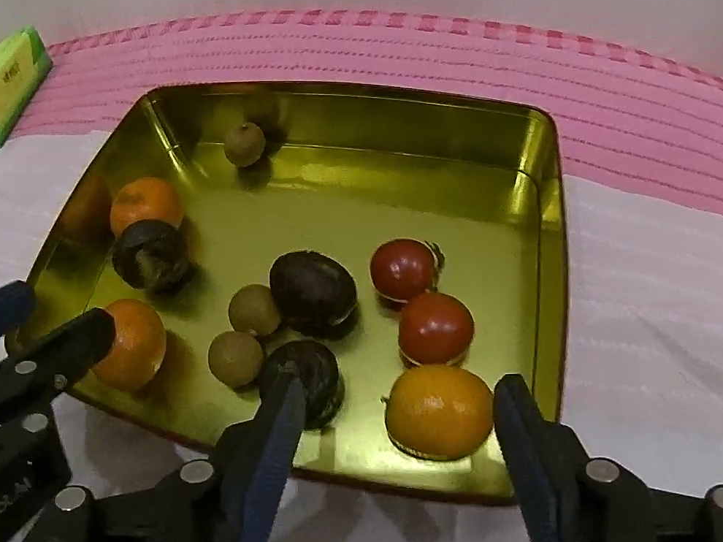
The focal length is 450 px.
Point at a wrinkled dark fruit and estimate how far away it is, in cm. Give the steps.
Pixel: (312, 288)
Opposite edges: (278, 258), (342, 323)
Apparent size = √((342 − 278)² + (323 − 258)²) = 91 px
Real size ≈ 3.9 cm
Depth = focal length × real size / apparent size = 450 × 3.9 / 91 = 19.3 cm
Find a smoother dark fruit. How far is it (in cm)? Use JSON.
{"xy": [150, 256], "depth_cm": 19.3}
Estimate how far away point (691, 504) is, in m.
0.06
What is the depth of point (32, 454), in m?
0.07
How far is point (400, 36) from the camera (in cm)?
31.8
